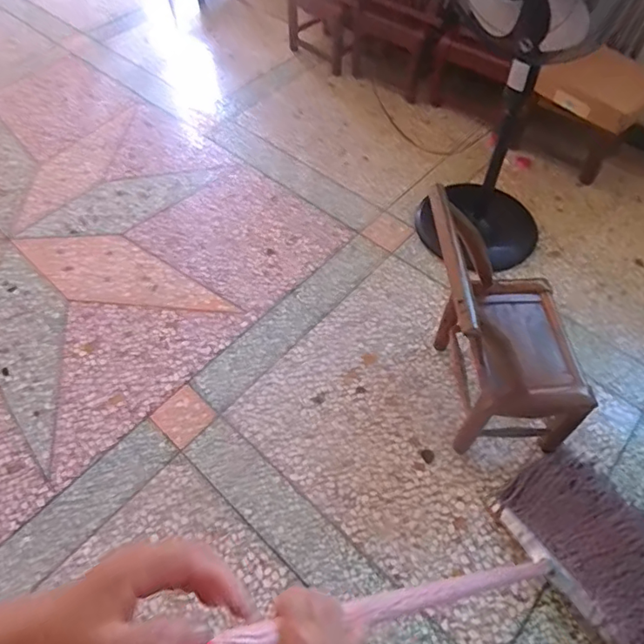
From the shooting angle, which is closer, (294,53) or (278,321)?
(278,321)

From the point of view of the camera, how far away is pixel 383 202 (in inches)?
76.94

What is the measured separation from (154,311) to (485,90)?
5.004 feet

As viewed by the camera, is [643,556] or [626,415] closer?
[643,556]

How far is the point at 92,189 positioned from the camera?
1968 millimetres

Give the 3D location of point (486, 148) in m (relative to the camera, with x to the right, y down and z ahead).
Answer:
(0.632, -0.682, 2.017)

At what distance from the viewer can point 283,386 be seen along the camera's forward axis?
1.559m

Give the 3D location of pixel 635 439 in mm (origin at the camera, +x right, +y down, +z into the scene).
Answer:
(853, 312, 1506)

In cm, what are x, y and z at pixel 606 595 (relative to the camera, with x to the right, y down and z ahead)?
(62.9, 60.2, 124.9)

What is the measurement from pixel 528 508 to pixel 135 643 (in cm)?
124.4

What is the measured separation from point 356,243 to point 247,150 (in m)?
0.673

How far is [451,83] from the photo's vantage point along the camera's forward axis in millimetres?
2120

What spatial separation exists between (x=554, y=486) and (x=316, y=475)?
60.2 centimetres

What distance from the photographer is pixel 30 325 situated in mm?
1658

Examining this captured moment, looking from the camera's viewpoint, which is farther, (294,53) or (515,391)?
(294,53)

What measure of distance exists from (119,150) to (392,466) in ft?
5.559

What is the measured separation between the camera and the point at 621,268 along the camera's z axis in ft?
5.879

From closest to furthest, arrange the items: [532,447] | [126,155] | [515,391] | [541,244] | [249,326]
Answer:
1. [515,391]
2. [532,447]
3. [249,326]
4. [541,244]
5. [126,155]

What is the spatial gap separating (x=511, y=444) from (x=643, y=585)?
0.398 metres

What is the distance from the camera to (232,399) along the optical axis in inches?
60.53

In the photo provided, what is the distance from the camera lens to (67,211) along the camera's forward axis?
1924mm

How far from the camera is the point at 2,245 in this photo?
1779 mm

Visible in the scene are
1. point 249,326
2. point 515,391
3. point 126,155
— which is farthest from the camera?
point 126,155
